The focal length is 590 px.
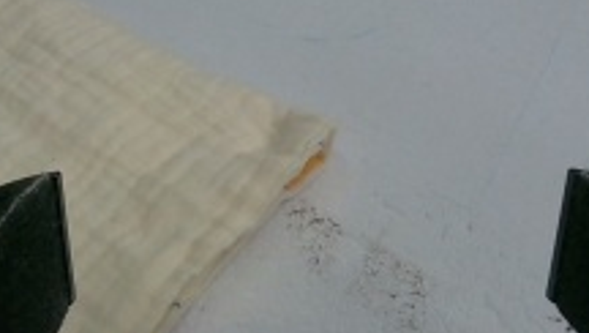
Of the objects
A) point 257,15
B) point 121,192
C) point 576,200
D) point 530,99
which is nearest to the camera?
point 576,200

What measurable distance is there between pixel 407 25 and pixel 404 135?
2.99 inches

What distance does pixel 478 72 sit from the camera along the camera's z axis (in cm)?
25.9

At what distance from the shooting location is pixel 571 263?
0.097 m

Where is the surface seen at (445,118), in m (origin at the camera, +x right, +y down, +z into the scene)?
(0.058, -0.018, 0.235)

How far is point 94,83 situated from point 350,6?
128 millimetres

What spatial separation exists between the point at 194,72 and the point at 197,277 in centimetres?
9.7

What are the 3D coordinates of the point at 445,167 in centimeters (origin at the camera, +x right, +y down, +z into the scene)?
(5.3, 0.1, 21.5)

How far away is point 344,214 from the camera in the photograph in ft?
0.635

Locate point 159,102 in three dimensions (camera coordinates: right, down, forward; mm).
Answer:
(-51, -24, 220)

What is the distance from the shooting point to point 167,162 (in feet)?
0.653

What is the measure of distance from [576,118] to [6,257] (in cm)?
22.9

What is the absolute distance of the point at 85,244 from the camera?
0.561ft

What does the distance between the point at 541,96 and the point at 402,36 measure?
64 mm

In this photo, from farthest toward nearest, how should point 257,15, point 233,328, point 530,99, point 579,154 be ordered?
point 257,15 > point 530,99 > point 579,154 > point 233,328

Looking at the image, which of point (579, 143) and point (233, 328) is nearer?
point (233, 328)

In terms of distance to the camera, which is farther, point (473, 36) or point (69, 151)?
point (473, 36)

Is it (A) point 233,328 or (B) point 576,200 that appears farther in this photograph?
(A) point 233,328

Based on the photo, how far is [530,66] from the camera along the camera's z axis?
0.878ft

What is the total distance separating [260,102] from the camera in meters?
0.227

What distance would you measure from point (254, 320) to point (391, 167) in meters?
0.079

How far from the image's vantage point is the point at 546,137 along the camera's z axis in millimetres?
234

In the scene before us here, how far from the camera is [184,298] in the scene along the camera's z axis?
0.163 m
